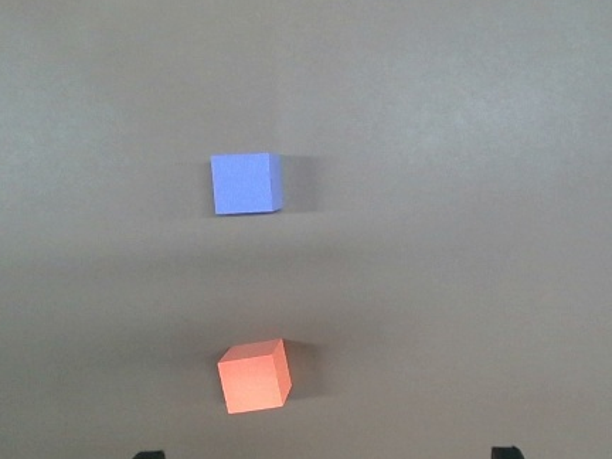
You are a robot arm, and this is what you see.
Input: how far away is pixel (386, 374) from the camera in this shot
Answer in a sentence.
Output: The distance from the camera to pixel (386, 374) comes out to 0.637 meters.
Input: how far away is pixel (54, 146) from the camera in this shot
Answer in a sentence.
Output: The distance from the camera to pixel (54, 146) comes out to 0.660 meters.
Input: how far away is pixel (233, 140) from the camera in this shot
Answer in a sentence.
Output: The distance from the camera to pixel (233, 140) comes out to 0.630 meters.
